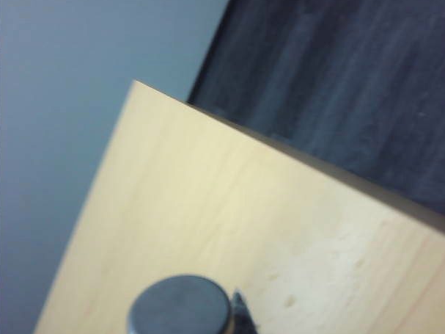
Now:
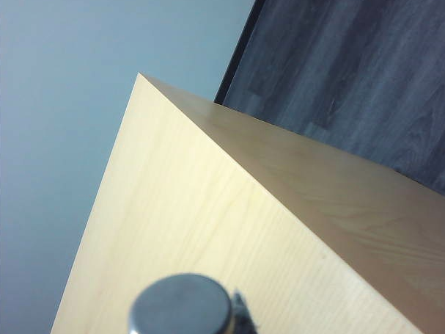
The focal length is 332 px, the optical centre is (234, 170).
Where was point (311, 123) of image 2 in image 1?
[274, 134]
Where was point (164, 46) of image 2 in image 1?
[133, 63]
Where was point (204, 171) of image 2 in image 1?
[217, 147]
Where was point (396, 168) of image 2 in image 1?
[350, 170]
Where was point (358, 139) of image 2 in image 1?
[316, 146]
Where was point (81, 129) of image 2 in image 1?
[47, 142]
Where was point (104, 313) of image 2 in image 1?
[115, 286]
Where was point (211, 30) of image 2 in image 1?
[177, 49]
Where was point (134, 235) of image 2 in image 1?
[145, 212]
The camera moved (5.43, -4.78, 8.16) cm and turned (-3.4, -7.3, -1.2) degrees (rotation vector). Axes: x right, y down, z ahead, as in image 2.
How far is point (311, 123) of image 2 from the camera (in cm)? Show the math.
In image 1: (274, 134)
Lens distortion: small
With the camera's turn undone = (274, 134) rotated by (3.4, 7.3, 1.2) degrees = (319, 114)
Parallax in y = 114 - 123 = -9 px, too small to triangulate
Depth by eye ~ 124.7 cm
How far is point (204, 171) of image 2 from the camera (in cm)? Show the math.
In image 1: (217, 147)
Lens distortion: small
With the camera's turn undone = (217, 147) rotated by (3.4, 7.3, 1.2) degrees = (260, 127)
Parallax in x = 260 - 204 = 56 px
Pixels from centre = 260 - 234 = 26 px
Depth = (focal length * move right - pixels from centre * move ahead) / parallax = (332 * 5.43 - 26 * 8.16) / 56 = (1802.76 - 212.16) / 56 = 1590.6 / 56 = 28.4 cm
